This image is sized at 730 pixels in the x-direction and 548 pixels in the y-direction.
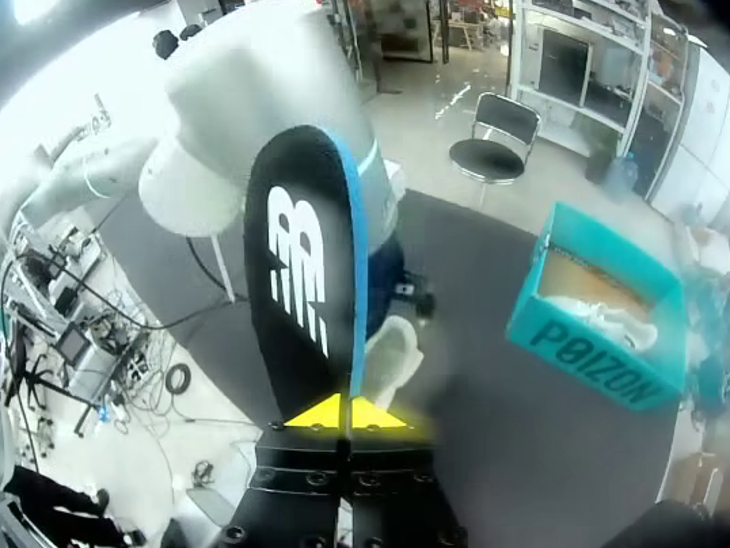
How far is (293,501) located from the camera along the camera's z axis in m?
0.057

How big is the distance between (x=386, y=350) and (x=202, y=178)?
380 mm

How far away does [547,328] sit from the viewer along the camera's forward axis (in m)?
0.411

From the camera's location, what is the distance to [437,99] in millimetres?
2979

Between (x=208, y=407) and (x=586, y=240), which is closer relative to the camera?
(x=586, y=240)

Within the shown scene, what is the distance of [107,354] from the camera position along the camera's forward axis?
1255 mm

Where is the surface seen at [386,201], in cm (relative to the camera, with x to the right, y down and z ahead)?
(1.6, -5.5, 21.1)

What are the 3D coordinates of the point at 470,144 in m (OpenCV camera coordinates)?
(0.534, -0.659, 1.278)

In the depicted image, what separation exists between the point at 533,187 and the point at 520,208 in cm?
32.8

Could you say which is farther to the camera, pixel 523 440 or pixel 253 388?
pixel 253 388

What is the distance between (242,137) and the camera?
5.05 inches

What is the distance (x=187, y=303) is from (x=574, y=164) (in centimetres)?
304.5

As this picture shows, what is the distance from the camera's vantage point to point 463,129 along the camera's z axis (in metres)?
2.476

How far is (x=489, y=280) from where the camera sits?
59.1 cm

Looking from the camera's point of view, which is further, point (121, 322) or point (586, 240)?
point (121, 322)

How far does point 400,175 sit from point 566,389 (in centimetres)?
63.7

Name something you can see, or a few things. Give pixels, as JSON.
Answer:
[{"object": "teal shoebox", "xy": [597, 308]}, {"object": "insole", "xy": [312, 281]}]

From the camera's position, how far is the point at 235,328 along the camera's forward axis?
0.593 meters
